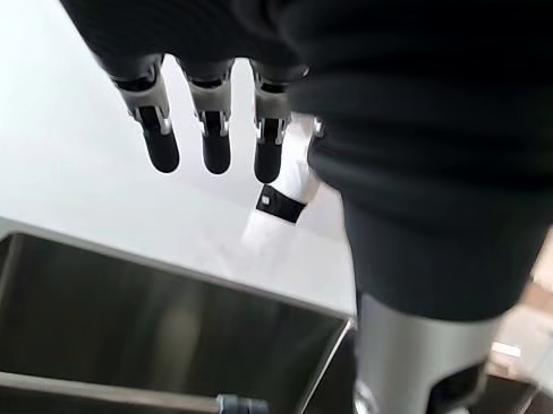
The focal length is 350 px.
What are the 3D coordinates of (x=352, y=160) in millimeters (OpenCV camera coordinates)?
(11, -7, 53)

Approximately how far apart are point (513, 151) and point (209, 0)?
5.6 centimetres

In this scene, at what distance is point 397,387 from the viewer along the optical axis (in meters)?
0.07

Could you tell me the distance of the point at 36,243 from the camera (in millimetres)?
270

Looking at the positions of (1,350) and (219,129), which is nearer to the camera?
(219,129)

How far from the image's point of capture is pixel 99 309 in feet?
0.96

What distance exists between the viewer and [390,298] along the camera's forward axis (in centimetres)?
6.0

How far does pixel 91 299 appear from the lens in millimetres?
289

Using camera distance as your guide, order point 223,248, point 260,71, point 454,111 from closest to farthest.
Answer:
1. point 454,111
2. point 260,71
3. point 223,248

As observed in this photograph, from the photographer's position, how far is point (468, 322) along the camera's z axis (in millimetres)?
60

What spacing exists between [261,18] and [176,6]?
0.02 metres

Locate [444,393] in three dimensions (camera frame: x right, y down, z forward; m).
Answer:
(0.035, 0.039, 0.072)

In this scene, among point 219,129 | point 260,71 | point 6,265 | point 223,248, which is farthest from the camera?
point 223,248

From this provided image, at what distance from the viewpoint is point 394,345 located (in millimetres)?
66

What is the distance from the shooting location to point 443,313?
0.06 meters

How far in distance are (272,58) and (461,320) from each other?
2.94 inches

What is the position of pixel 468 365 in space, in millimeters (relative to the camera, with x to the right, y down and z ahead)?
(37, 31, 67)

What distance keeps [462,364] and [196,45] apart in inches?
3.45

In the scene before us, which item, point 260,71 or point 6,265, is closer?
point 260,71

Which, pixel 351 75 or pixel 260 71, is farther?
pixel 260 71

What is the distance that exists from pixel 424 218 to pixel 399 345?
2.9 centimetres

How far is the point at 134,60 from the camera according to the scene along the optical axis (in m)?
0.10

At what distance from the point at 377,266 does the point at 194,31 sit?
0.200 feet
